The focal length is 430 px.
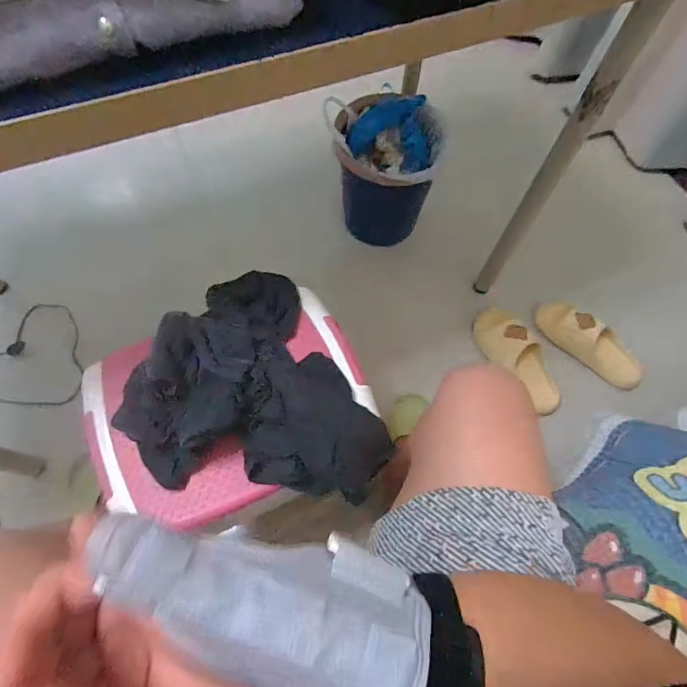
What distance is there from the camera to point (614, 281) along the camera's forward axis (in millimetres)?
1467

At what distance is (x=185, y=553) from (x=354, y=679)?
0.280 ft

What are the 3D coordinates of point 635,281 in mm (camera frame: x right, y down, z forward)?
(957, -202, 1412)

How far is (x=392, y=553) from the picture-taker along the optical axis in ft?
1.477

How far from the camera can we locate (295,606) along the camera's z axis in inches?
7.15

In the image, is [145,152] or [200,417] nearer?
[200,417]

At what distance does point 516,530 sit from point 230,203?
3.906ft

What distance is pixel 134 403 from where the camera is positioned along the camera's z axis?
0.450 metres

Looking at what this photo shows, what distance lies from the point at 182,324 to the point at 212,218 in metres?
0.951

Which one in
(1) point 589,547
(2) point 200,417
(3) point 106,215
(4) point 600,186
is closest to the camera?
(2) point 200,417

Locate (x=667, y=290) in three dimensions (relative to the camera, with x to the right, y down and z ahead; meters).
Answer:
(0.992, -0.162, 1.320)

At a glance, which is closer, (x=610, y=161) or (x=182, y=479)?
(x=182, y=479)

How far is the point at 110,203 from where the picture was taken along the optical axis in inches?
44.20

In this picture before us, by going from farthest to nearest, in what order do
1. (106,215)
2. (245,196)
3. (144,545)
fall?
(245,196)
(106,215)
(144,545)

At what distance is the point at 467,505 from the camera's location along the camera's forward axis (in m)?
0.421

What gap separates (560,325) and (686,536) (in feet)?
2.035

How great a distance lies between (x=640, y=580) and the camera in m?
0.460

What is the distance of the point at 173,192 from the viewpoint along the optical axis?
1198mm

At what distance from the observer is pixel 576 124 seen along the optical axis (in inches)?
26.63

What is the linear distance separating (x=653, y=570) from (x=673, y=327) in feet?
3.630

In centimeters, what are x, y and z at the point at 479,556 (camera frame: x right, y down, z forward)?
(12.5, 19.6, 39.7)

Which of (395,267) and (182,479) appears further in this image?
(395,267)

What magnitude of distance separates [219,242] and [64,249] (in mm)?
412
